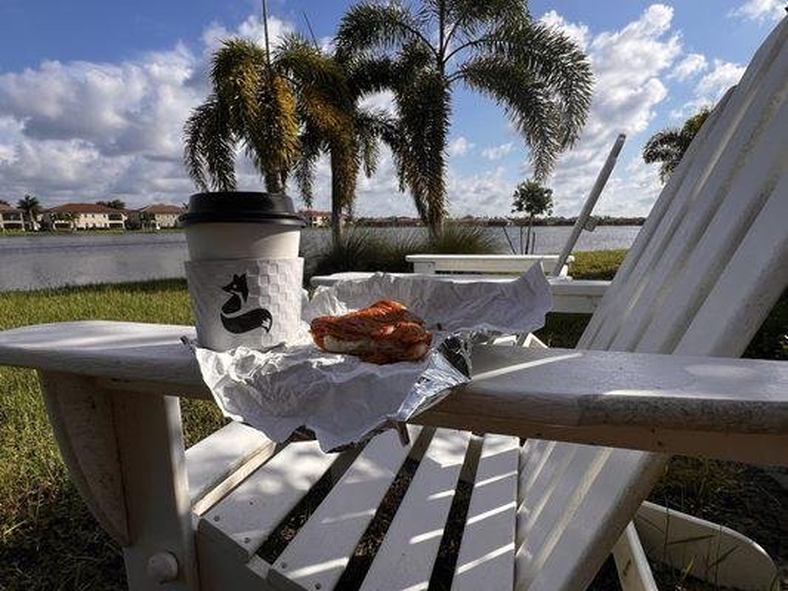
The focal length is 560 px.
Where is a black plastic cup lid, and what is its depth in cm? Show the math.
Pixel: (241, 209)
Edge pixels: (182, 214), (302, 217)
Apparent span = sqrt((302 - 182)**2 + (217 - 214)**2) = 120 px
Real span ~ 9.2 cm
Distance = focal length * real span / apparent span = 560 * 9.2 / 120 = 42.9 cm
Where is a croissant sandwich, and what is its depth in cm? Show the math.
Pixel: (374, 333)
Edge pixels: (311, 331), (430, 336)
Apparent span = sqrt((430 - 311)**2 + (336 - 331)**2) = 119 px
Real span ~ 8.9 cm
Distance = focal length * real span / apparent span = 560 * 8.9 / 119 = 41.9 cm
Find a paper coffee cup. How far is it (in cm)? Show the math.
Pixel: (244, 269)
Edge pixels: (237, 192), (252, 347)
Apparent span = sqrt((252 - 237)**2 + (347 - 192)**2) = 156 px
Real span ~ 12.2 cm
Distance = focal length * real span / apparent span = 560 * 12.2 / 156 = 43.8 cm
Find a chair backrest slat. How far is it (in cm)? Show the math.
Pixel: (683, 195)
Edge pixels: (589, 346), (784, 27)
Apparent span = sqrt((784 - 589)**2 + (346 - 27)**2) = 374 px
Real span ~ 46.6 cm
Distance = focal length * real span / apparent span = 560 * 46.6 / 374 = 69.8 cm
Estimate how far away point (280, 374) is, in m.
0.39
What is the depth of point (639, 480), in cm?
37.3
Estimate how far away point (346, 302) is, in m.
0.64
